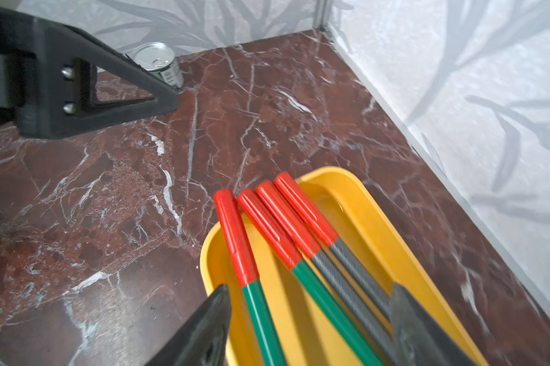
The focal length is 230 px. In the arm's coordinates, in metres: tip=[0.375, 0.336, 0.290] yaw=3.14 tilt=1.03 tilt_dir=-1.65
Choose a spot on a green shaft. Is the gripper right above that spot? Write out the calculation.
Green shaft: pixel (303, 272)
Where the gripper would land: (282, 311)
Error right in the picture: about 0.020 m
Error up in the picture: about 0.037 m
Picture right, in the arm's axes = (cos(yaw), sin(yaw)) = (cos(3.14), sin(3.14)) = (-1.000, 0.002)
Picture up, in the arm's axes = (-sin(yaw), cos(yaw)) = (-0.002, -1.000)
Move = error right * picture right + error up * picture up = 0.020 * (-1.000, 0.002) + 0.037 * (-0.002, -1.000) = (-0.020, -0.037) m
Target = tip + move = (0.375, 0.336) + (-0.020, -0.037) = (0.355, 0.299) m
Distance to move = sqrt((-0.020)^2 + (-0.037)^2) = 0.042 m
Lined up (within 0.02 m)? 0.042 >= 0.02, so no
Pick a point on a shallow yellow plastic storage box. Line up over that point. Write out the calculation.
Shallow yellow plastic storage box: pixel (312, 343)
Where the gripper would land: (282, 311)
Error right in the picture: about 0.043 m
Error up in the picture: about -0.035 m
Picture right, in the arm's axes = (cos(yaw), sin(yaw)) = (cos(3.14), sin(3.14)) = (-1.000, 0.002)
Picture up, in the arm's axes = (-sin(yaw), cos(yaw)) = (-0.002, -1.000)
Move = error right * picture right + error up * picture up = 0.043 * (-1.000, 0.002) + (-0.035) * (-0.002, -1.000) = (-0.043, 0.035) m
Target = tip + move = (0.375, 0.336) + (-0.043, 0.035) = (0.332, 0.371) m
Distance to move = sqrt((-0.043)^2 + 0.035^2) = 0.055 m
Lined up before the move (within 0.02 m)? 0.055 >= 0.02, so no
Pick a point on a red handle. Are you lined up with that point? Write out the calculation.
Red handle: pixel (296, 196)
Where the gripper would land: (282, 311)
Error right in the picture: about 0.006 m
Error up in the picture: about 0.123 m
Picture right, in the arm's axes = (cos(yaw), sin(yaw)) = (cos(3.14), sin(3.14)) = (-1.000, 0.002)
Picture up, in the arm's axes = (-sin(yaw), cos(yaw)) = (-0.002, -1.000)
Move = error right * picture right + error up * picture up = 0.006 * (-1.000, 0.002) + 0.123 * (-0.002, -1.000) = (-0.006, -0.123) m
Target = tip + move = (0.375, 0.336) + (-0.006, -0.123) = (0.369, 0.213) m
Distance to move = sqrt((-0.006)^2 + (-0.123)^2) = 0.123 m
Lined up (within 0.02 m)? 0.123 >= 0.02, so no
